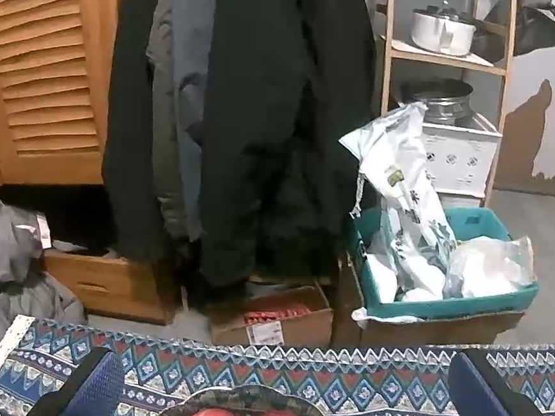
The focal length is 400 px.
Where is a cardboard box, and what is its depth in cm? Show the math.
Pixel: (234, 326)
Endpoints: (208, 316), (333, 316)
Size in the image = 333 - 208 = 125 px
Real size ≈ 29.7 cm
Distance = focal length × real size / size in the image = 400 × 29.7 / 125 = 95.0 cm
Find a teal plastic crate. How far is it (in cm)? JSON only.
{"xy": [470, 222], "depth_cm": 84.2}
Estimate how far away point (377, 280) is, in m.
0.712
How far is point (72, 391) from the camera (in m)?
0.081
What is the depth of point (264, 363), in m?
0.499
